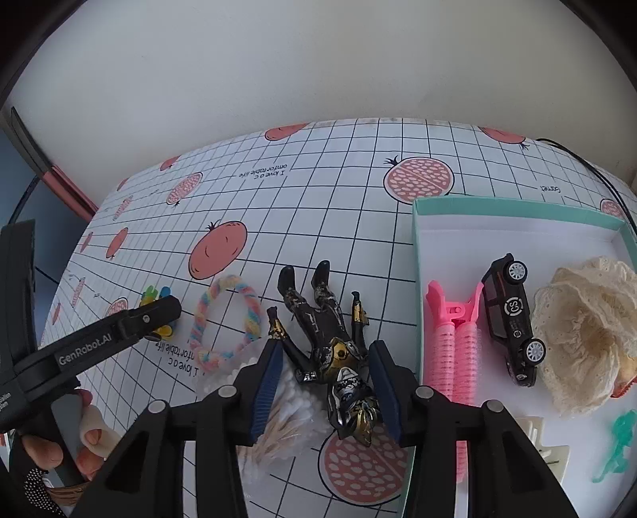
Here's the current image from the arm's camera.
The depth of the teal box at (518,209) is 5.5 inches.
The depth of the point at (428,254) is 6.0 inches.
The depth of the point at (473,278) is 5.4 inches.
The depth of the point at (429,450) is 1.8 inches.
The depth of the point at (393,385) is 3.1 inches.
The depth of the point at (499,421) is 1.9 inches.
